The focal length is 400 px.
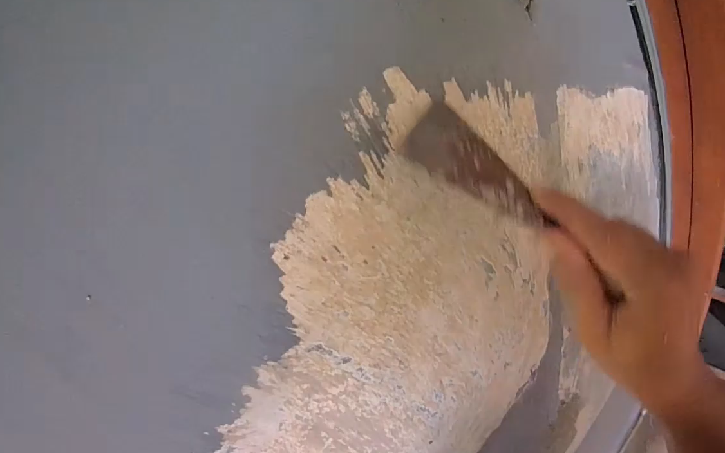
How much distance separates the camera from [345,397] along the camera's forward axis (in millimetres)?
208

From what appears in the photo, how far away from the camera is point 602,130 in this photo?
0.332 metres

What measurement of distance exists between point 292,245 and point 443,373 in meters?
0.154

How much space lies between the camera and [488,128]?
0.231 meters

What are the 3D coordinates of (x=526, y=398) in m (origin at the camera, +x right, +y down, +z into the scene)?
(0.170, 0.174, 0.355)

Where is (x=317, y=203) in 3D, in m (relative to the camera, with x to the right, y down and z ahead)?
(-0.020, -0.010, 0.174)

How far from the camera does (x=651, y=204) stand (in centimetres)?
49.2

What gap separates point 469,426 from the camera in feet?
0.985

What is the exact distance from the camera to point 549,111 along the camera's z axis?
10.58 inches

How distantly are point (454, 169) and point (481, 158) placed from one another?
0.078 ft

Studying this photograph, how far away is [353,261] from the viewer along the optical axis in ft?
0.632

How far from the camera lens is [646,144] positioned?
0.428 m

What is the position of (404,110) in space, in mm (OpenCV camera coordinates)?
(20, -58, 190)

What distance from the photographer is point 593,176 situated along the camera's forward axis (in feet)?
1.099
